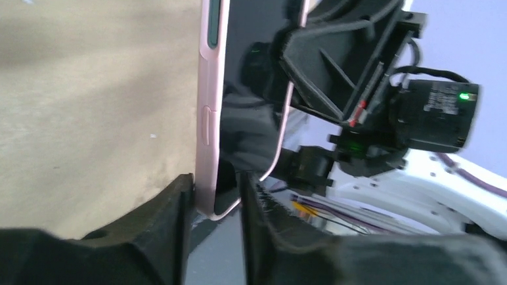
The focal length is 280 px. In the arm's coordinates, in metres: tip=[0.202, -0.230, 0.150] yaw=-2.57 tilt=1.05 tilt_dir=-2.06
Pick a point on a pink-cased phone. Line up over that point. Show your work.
Pink-cased phone: at (208, 124)
Where the gripper would land: (218, 177)
Gap right in the image ≈ -0.017 m
Gap up in the image ≈ 0.037 m
Image right, in the arm's axes = (cos(yaw), sin(yaw)) = (cos(-2.57), sin(-2.57)) = (-0.841, -0.541)
Image up, in the arm's axes = (-sin(yaw), cos(yaw)) = (0.541, -0.841)
Move = gap right × image right + gap up × image up = -0.017 × (-0.841, -0.541) + 0.037 × (0.541, -0.841) = (0.034, -0.022) m
Goal = tip + move = (0.202, -0.230) + (0.034, -0.022) = (0.236, -0.252) m
Length of the move = √(0.034² + (-0.022)²) = 0.040 m
Lined up before the move (within 0.02 m)? 0.040 ≥ 0.02, so no
